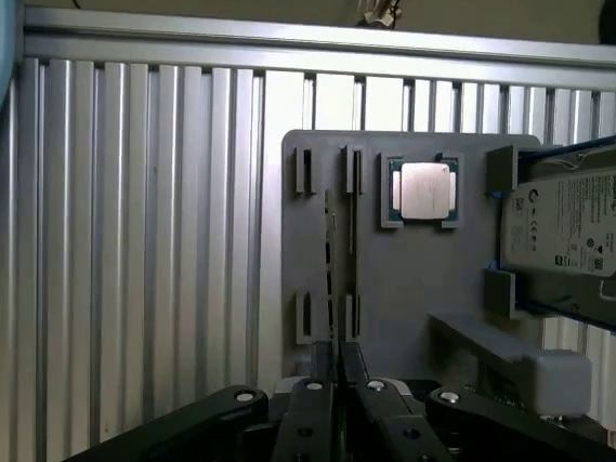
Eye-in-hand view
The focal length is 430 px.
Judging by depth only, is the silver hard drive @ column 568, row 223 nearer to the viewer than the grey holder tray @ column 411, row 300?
Yes

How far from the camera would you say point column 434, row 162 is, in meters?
Its depth is about 0.321 meters.

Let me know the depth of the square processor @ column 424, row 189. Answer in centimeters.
Maybe 32.1 centimeters.

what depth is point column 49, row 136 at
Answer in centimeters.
Maybe 31.6 centimeters.

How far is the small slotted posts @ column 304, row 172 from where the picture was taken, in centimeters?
Somewhere near 31.9 centimeters.

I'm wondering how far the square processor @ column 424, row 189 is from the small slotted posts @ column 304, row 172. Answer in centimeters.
It comes to 9.1 centimeters.

